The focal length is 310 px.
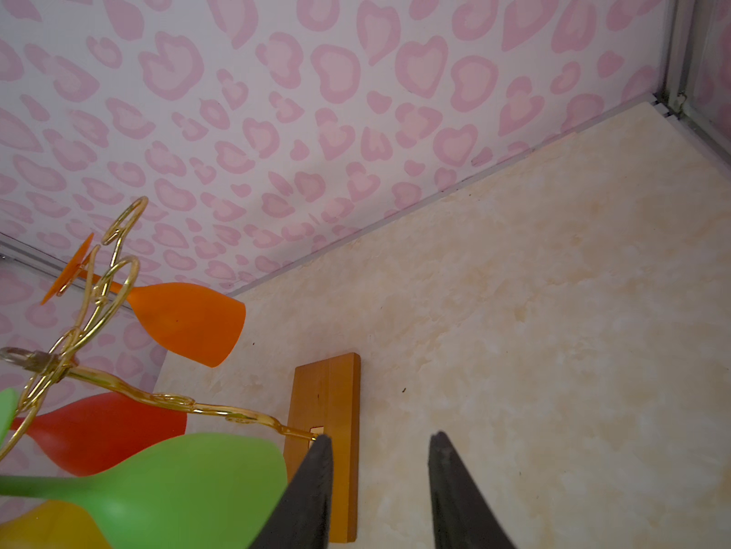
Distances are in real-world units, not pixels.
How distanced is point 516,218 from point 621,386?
238mm

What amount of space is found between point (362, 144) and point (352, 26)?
0.15 meters

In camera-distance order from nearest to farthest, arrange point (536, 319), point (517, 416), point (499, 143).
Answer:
point (517, 416) < point (536, 319) < point (499, 143)

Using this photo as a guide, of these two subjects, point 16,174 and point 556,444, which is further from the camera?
point 16,174

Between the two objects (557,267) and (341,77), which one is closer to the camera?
(557,267)

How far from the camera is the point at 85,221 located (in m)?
0.66

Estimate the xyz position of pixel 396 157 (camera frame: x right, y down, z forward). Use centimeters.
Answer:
(5.6, -19.0, 53.5)

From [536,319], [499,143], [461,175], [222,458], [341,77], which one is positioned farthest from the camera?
[461,175]

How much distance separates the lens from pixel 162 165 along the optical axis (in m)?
0.56

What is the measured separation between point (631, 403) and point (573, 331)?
80 mm

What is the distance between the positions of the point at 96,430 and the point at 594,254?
1.827 feet

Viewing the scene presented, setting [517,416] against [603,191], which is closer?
[517,416]

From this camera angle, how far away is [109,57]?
0.44 metres

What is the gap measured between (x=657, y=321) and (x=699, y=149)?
21.7cm

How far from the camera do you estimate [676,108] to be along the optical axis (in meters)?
0.42

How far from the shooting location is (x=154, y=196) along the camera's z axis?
0.61m

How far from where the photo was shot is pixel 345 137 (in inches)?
20.06

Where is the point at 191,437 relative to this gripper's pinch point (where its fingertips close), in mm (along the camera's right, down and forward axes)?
(-123, 55, 122)

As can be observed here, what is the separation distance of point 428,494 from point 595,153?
0.47 meters

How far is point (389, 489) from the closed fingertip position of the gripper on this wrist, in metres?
0.33

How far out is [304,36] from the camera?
408mm

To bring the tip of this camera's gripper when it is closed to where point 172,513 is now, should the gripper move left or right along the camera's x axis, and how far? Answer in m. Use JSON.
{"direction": "left", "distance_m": 0.114}

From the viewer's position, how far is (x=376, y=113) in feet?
1.57

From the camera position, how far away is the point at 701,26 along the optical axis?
357 millimetres

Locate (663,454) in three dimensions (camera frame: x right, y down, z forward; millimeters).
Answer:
(258, 145, 254)

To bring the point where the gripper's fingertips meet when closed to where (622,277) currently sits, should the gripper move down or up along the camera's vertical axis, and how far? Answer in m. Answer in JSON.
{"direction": "up", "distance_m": 0.048}

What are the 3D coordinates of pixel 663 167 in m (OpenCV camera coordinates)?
(0.367, -0.124, 0.363)
